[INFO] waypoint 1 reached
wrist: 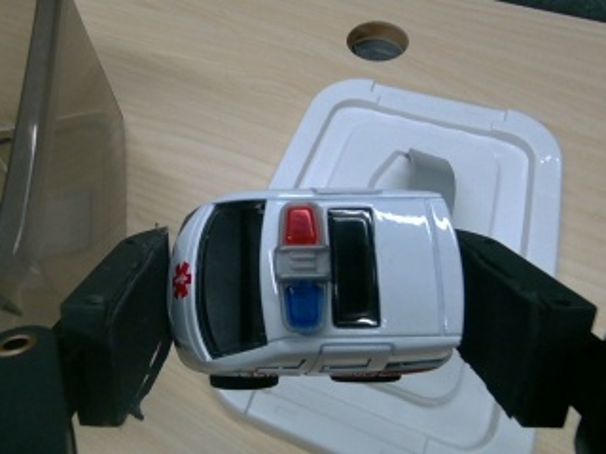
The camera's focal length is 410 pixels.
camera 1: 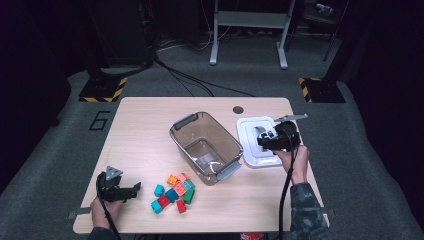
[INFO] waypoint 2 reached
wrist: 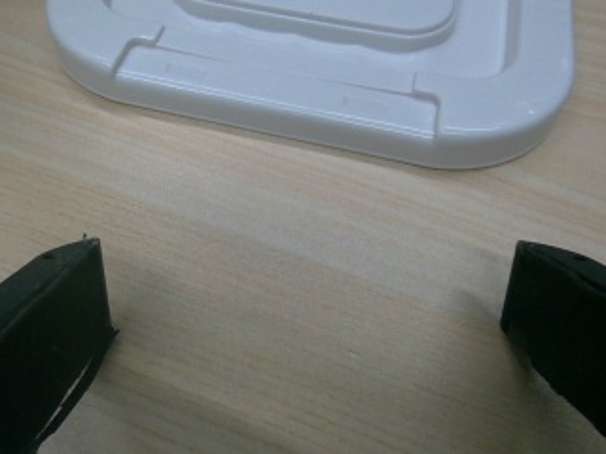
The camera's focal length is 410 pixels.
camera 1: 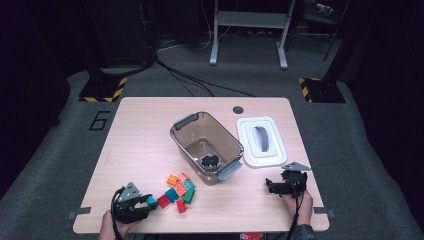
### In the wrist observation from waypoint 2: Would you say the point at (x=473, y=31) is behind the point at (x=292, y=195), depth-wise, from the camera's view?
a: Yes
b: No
a

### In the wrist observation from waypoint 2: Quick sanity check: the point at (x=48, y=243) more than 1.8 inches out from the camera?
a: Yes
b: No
a

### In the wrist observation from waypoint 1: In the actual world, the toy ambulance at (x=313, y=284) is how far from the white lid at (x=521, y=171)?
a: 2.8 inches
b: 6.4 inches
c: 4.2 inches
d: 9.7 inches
d

